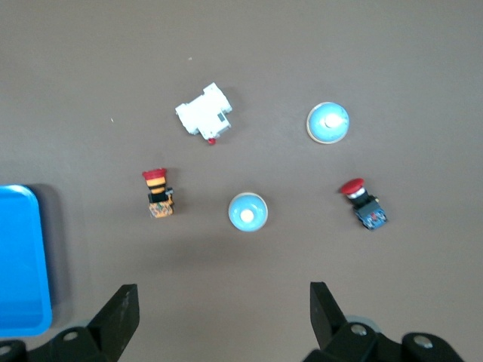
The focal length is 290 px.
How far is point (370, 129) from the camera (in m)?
0.460
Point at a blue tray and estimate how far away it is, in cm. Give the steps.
Position in the image: (26, 309)
Endpoints: (26, 187), (26, 335)
Apparent size = 335 − 187 = 148 px
True size ≈ 25.8 cm
Distance = focal length × true size ÷ apparent size = 290 × 25.8 ÷ 148 = 50.6 cm
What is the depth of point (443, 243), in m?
0.466
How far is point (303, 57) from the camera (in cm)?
45.9
